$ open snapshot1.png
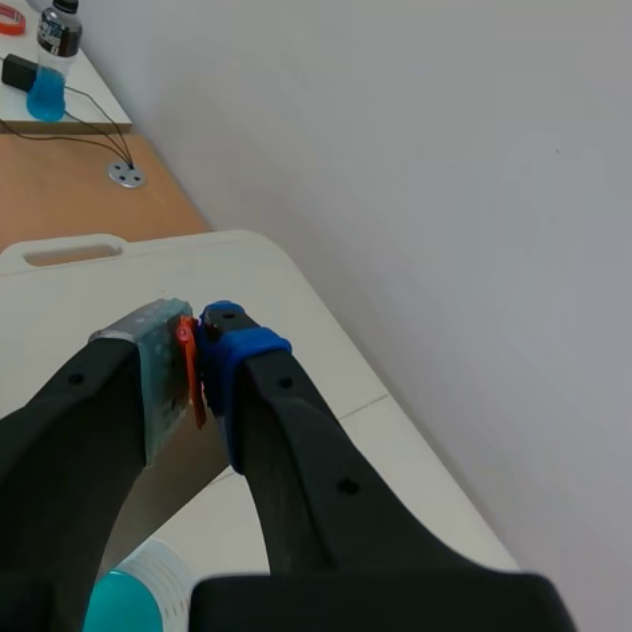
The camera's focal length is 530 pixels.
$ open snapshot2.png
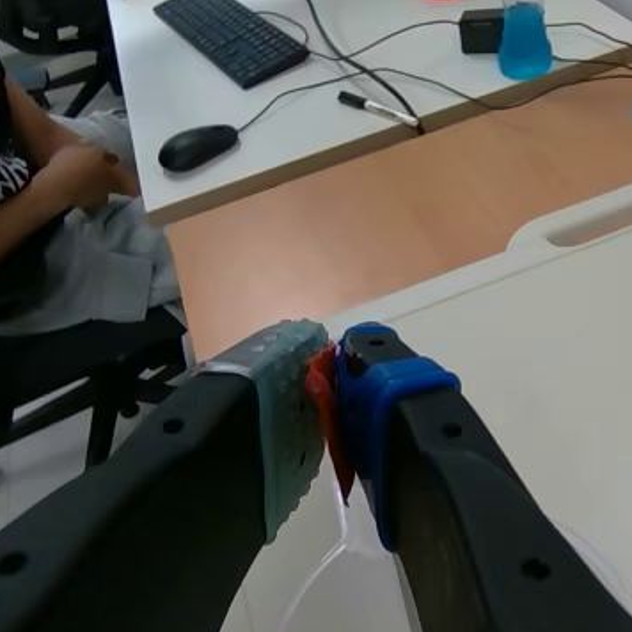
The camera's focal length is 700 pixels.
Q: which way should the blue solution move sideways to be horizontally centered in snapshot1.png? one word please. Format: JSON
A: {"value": "right"}
